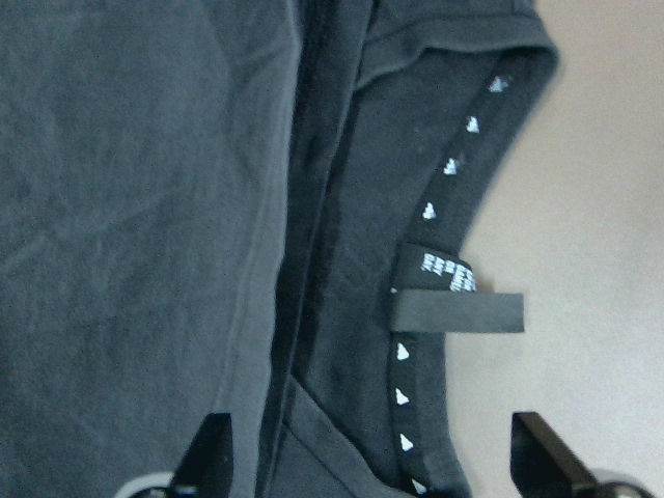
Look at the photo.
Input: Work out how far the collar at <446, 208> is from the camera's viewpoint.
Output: 21.9 cm
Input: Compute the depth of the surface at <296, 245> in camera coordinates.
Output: 21.9 cm
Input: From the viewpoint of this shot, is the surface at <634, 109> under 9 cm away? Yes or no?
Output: no
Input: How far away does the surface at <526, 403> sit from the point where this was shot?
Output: 21.3 cm
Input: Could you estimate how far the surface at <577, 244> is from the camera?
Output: 22.0 cm
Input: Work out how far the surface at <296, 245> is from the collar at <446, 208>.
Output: 7.1 cm
